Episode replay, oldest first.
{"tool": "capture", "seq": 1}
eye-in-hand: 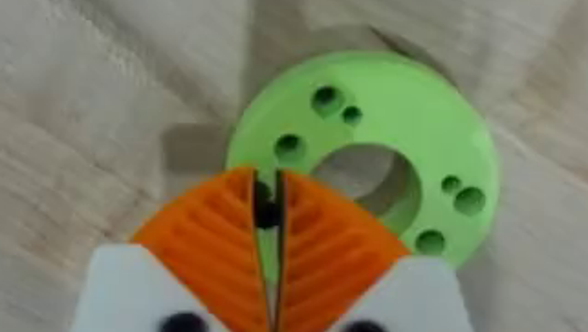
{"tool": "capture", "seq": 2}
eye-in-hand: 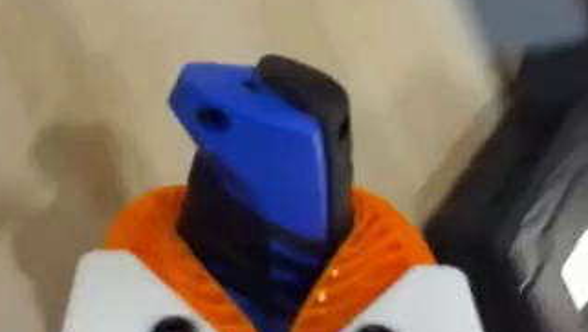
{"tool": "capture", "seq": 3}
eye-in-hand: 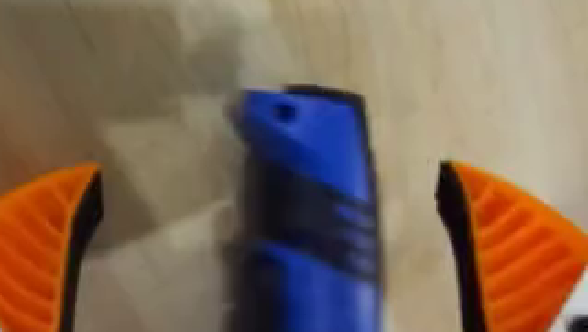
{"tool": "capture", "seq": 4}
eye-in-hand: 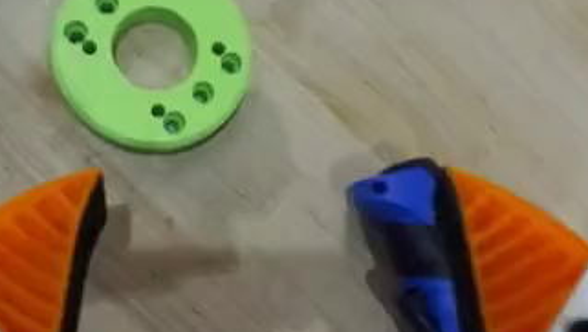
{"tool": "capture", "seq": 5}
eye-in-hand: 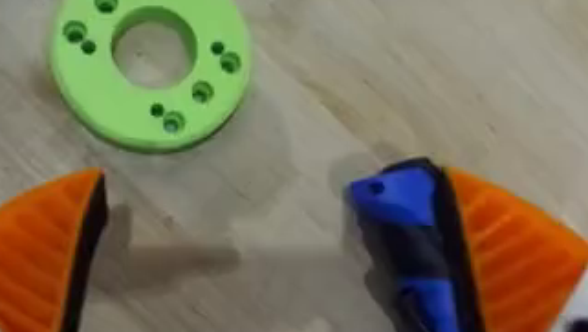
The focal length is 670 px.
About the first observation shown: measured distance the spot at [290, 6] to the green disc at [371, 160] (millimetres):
59
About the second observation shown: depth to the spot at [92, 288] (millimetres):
145
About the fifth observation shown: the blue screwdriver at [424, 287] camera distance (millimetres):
305
